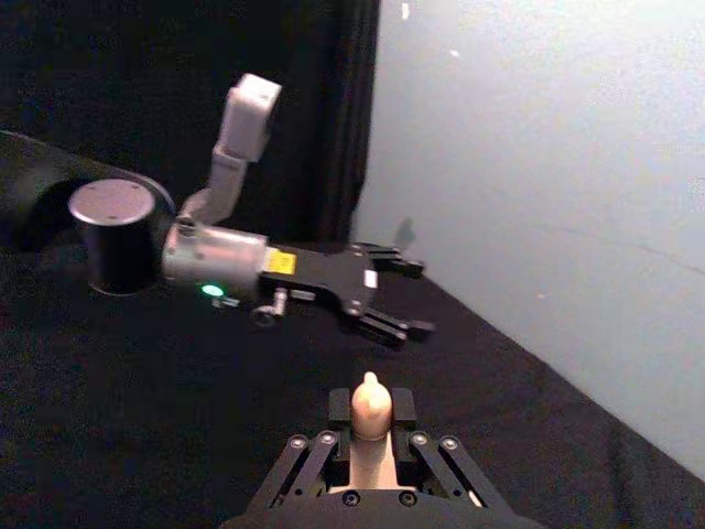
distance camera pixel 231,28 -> Around 815 mm.
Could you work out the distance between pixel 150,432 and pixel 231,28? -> Around 746 mm.
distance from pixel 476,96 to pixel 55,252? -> Around 693 mm.
